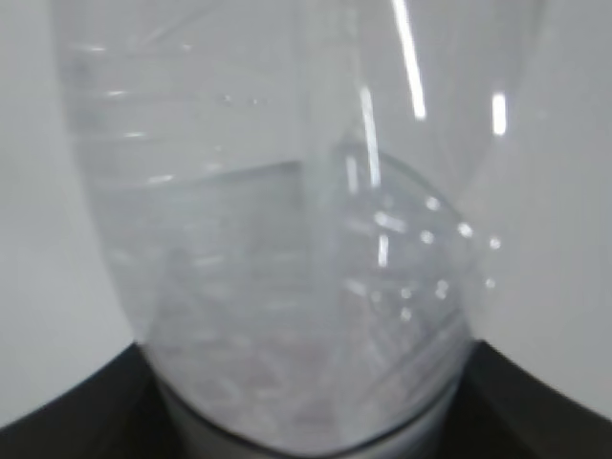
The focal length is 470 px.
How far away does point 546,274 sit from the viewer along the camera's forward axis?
303 mm

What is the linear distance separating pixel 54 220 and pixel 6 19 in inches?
6.50

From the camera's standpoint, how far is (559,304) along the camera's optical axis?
300 millimetres

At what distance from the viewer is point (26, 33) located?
0.389 meters

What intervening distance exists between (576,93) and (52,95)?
41.7 cm

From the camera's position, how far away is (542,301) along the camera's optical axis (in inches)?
11.87

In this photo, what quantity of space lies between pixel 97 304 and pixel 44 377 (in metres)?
0.090

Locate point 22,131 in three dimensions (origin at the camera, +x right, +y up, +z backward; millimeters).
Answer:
(-232, 66, -384)

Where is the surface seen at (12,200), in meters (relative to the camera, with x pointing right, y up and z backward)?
(-0.231, 0.009, -0.371)

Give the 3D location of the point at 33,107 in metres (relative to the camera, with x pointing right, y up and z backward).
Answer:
(-0.231, 0.088, -0.398)

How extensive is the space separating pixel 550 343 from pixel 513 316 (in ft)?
0.090

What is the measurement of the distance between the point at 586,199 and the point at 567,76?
0.268 ft

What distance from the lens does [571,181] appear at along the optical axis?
30.6cm

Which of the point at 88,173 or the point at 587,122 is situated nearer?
the point at 587,122

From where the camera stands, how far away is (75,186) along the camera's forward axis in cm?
44.6

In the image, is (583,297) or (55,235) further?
(55,235)

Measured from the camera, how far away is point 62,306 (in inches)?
16.66

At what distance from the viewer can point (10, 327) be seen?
36.3 centimetres

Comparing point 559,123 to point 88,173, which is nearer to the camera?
point 559,123

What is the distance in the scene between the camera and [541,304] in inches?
11.86

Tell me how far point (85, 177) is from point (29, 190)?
70 mm
